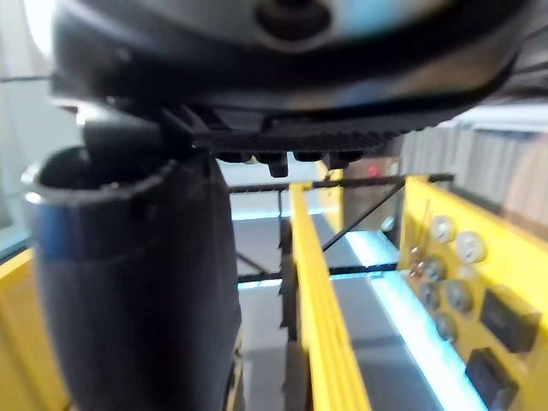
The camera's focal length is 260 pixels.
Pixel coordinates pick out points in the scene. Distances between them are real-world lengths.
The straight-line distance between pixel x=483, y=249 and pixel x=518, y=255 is 3.6 inches.
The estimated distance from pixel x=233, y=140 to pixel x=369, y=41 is 1.5 inches.
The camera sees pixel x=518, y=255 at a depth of 23.2 inches.
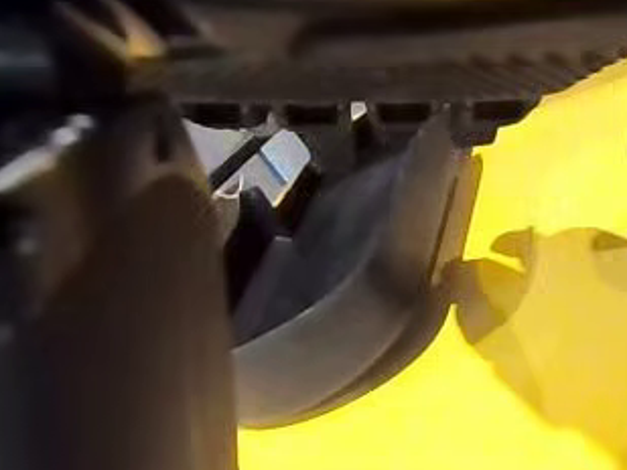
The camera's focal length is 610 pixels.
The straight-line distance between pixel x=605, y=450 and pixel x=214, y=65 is 6.1 inches.
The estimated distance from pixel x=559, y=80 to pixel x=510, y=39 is 0.6 inches.
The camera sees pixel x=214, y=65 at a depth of 2.6 inches.
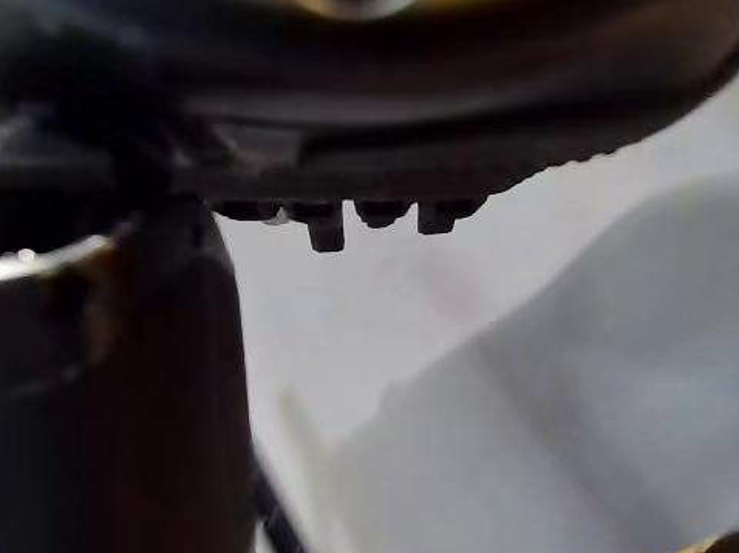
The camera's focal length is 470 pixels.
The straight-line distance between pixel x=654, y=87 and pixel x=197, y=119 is 2.2 inches.
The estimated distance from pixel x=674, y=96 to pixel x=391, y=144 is 1.5 inches.
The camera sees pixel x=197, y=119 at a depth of 2.2 inches.
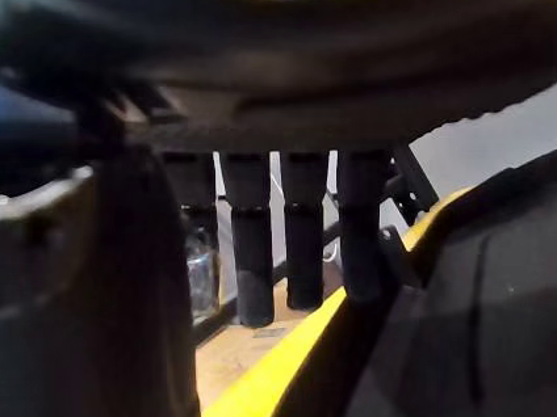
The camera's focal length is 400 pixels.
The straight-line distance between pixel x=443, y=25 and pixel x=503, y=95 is 0.8 inches.
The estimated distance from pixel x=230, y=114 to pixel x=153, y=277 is 1.1 inches.
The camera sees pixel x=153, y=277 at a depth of 2.2 inches.
